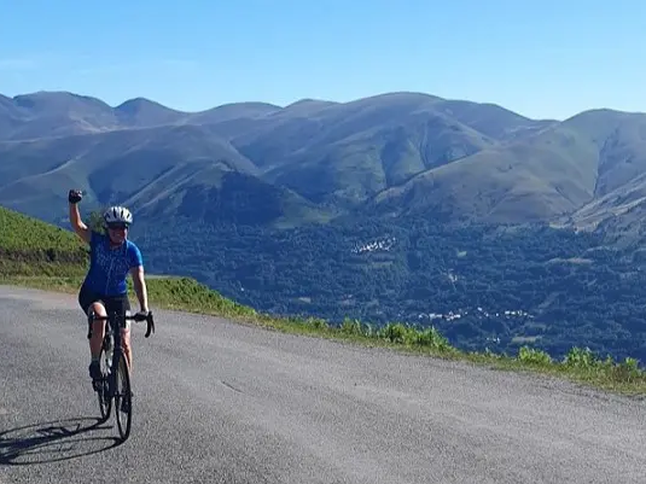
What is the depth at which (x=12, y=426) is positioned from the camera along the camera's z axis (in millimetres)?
10771

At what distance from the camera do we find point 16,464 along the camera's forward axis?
30.3ft

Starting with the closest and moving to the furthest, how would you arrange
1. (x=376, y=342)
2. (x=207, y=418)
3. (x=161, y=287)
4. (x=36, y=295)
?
(x=207, y=418) → (x=376, y=342) → (x=36, y=295) → (x=161, y=287)

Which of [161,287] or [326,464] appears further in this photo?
[161,287]

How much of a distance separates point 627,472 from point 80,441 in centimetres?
589

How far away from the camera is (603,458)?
9324 millimetres

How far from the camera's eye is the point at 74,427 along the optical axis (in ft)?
34.9

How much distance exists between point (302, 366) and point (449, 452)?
640 cm

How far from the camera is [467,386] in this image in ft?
45.8

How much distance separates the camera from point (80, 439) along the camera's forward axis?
1011cm

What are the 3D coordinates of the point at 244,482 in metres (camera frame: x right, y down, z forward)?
(-0.75, 2.29, 8.49)

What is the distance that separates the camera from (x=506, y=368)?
53.3 ft

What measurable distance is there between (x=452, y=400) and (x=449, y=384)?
145 cm

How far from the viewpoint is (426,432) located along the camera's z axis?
10.5 m

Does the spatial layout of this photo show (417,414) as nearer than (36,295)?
Yes

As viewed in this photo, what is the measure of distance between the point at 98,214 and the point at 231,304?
26.8 meters

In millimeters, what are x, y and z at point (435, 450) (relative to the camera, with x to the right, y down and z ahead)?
(1212, 2255, 9589)

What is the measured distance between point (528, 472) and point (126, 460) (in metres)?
4.10

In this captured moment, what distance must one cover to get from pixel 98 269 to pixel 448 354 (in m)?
9.88

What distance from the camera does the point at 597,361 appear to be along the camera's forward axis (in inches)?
722

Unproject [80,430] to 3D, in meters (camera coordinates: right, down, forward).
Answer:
(-2.86, 2.22, 10.54)

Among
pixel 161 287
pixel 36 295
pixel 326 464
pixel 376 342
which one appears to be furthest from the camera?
pixel 161 287

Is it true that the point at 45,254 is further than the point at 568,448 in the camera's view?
Yes
